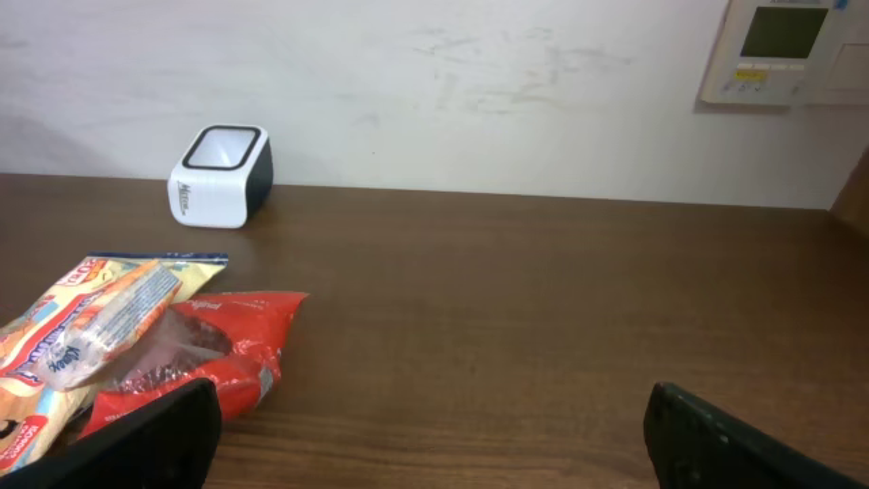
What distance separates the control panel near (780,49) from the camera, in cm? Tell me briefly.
The range from the camera to the control panel near (780,49) is 54.6 centimeters.
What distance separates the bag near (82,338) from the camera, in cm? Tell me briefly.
The range from the camera to the bag near (82,338) is 29.5 centimeters.
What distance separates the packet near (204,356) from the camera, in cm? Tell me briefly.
The range from the camera to the packet near (204,356) is 27.4 centimeters.
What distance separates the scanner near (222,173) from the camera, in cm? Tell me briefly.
The range from the camera to the scanner near (222,173) is 49.1 centimeters.
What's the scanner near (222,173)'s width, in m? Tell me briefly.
The width of the scanner near (222,173) is 0.119 meters.
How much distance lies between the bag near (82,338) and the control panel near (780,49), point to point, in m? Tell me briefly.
The bag near (82,338) and the control panel near (780,49) sit about 0.781 meters from each other.
